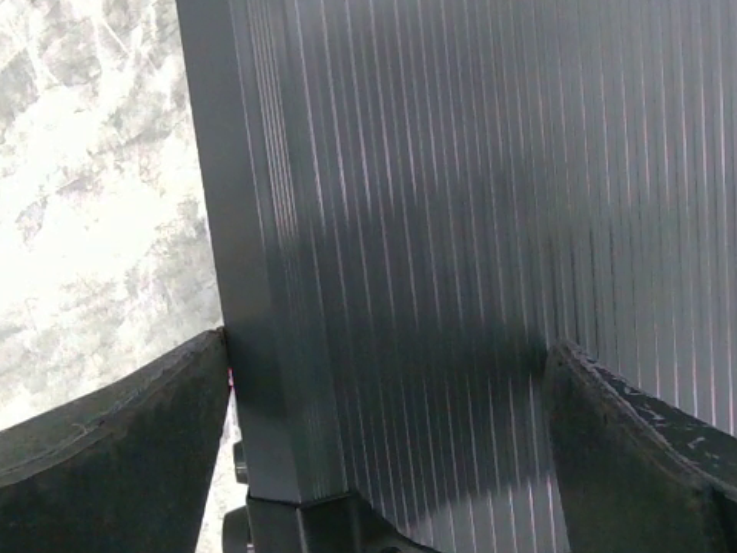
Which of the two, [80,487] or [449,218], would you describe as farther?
[449,218]

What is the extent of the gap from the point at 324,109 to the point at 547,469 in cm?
9.6

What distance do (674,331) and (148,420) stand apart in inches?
4.63

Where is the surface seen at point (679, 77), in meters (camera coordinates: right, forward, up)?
(0.070, 0.144, 0.045)

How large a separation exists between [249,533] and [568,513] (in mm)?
75

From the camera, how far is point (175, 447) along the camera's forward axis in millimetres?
115

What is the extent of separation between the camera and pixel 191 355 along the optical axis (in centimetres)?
12.8

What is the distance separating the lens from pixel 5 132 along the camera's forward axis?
0.22 m

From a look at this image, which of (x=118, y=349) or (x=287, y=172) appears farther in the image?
(x=118, y=349)

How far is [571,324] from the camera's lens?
0.489ft

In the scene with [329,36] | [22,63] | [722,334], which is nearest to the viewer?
[329,36]

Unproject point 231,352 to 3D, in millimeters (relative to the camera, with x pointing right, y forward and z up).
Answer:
(-29, 147, -16)

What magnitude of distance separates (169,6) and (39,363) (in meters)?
0.13

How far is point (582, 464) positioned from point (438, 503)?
0.155 ft

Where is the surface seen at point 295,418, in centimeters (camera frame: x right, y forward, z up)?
(-1.5, 14.3, -3.0)

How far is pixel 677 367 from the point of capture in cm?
15.4

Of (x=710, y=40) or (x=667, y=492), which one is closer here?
(x=667, y=492)

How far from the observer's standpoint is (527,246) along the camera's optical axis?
0.14m

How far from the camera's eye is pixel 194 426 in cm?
12.5

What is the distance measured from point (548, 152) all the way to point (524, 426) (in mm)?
62

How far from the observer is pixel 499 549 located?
15.5 cm

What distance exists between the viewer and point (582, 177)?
0.14 metres

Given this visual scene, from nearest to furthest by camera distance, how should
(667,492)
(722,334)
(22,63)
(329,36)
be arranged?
1. (667,492)
2. (329,36)
3. (722,334)
4. (22,63)
